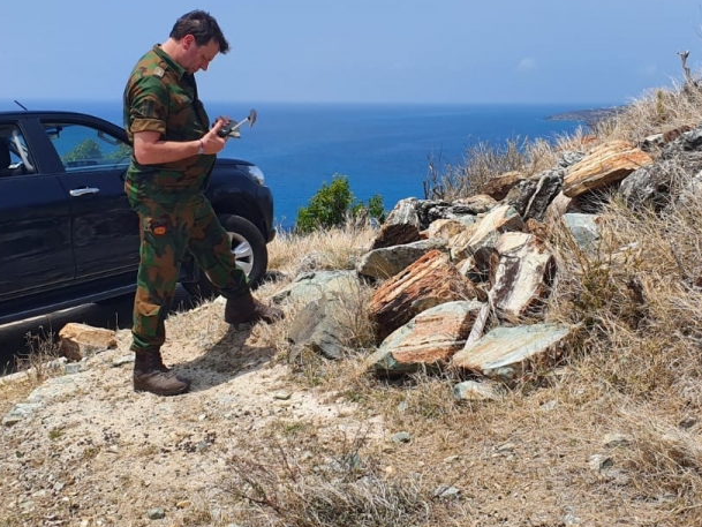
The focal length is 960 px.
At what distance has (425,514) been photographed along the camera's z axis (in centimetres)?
380

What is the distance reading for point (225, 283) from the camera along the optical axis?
6235mm

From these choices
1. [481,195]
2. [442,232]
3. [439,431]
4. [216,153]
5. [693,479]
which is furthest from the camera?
[481,195]

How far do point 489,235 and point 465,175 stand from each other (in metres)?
3.97

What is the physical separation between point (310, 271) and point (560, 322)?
10.7 ft

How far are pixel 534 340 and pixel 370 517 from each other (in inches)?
60.2

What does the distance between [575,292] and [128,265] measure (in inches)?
163

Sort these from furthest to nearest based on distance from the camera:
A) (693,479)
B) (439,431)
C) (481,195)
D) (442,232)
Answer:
(481,195)
(442,232)
(439,431)
(693,479)

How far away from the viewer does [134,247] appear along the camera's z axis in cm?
799

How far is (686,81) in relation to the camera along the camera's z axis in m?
9.79

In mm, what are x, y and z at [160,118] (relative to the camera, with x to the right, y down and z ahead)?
(-1067, -819, 5406)

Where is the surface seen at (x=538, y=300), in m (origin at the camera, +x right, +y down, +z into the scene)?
(1.04, 0.20, 5.32)

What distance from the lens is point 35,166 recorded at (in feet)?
25.1

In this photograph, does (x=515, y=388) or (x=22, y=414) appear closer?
(x=515, y=388)

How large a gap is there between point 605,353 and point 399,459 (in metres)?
1.18

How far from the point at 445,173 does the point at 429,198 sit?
1684 millimetres

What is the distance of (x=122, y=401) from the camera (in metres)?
5.67

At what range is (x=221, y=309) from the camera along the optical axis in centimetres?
711

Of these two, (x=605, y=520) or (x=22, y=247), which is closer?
(x=605, y=520)

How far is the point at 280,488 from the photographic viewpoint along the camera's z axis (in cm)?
409

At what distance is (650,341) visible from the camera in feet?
15.0

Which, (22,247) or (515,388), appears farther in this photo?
(22,247)

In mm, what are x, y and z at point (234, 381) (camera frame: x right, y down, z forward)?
(-682, 686, 5757)
